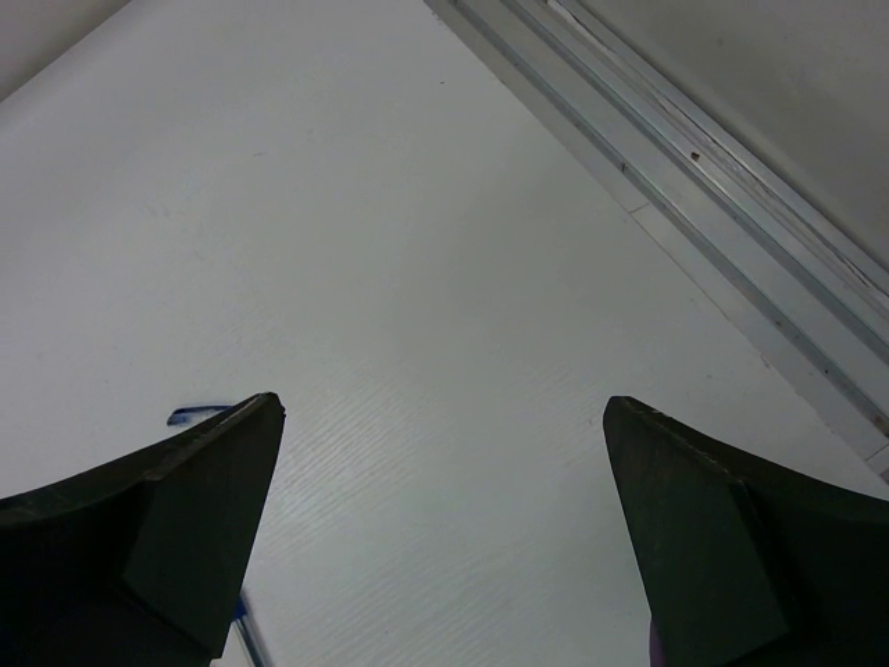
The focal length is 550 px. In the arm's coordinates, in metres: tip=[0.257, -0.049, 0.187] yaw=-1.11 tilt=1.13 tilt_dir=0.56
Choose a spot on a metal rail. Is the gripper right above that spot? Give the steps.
Metal rail: pixel (723, 209)
Spot straight below the gripper: (513, 446)
Error right in the image ≈ 0.141 m
Error up in the image ≈ 0.151 m
Image right, in the arm's axes = (cos(yaw), sin(yaw)) = (cos(-1.11), sin(-1.11)) = (0.445, -0.896)
Image up, in the arm's axes = (-sin(yaw), cos(yaw)) = (0.896, 0.445)
Move = error right · image right + error up · image up = 0.141 · (0.445, -0.896) + 0.151 · (0.896, 0.445) = (0.198, -0.059) m
Goal = tip + move = (0.257, -0.049) + (0.198, -0.059) = (0.455, -0.108) m
Length of the move = √(0.198² + (-0.059)²) = 0.207 m
Lined up (within 0.02 m)? 0.207 ≥ 0.02, so no
